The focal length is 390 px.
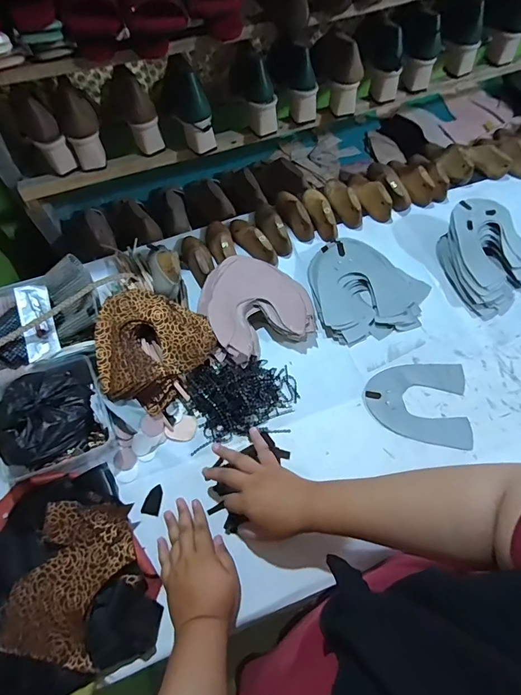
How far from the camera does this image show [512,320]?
0.722m

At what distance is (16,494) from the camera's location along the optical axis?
609mm

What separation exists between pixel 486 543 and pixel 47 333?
69.1 cm

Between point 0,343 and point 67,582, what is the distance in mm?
388

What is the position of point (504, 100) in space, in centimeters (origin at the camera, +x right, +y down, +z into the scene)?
(76.8, -77.7, 124.1)

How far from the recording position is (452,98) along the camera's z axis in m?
1.287

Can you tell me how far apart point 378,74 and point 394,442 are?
0.752 metres

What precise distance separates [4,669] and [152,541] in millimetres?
224

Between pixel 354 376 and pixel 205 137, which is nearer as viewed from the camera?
pixel 354 376

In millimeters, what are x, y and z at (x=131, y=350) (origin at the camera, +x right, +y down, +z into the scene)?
(-207, 5, 630)

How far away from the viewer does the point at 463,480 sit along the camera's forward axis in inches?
15.97

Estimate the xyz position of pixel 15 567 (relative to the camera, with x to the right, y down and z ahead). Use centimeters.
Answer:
(-34.0, 30.6, 54.8)

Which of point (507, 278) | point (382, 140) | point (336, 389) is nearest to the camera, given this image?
point (336, 389)

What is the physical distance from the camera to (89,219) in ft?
2.931

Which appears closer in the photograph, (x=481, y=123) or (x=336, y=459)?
(x=336, y=459)

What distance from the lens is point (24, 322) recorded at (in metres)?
0.678

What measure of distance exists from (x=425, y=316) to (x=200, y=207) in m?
0.618

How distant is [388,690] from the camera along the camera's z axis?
0.225 metres

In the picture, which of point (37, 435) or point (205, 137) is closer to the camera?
point (37, 435)

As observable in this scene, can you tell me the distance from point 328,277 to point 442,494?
0.444m

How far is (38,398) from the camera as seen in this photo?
578 mm

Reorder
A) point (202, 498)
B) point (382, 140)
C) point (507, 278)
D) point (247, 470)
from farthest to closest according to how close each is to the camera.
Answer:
point (382, 140)
point (507, 278)
point (202, 498)
point (247, 470)

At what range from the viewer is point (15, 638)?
0.506m
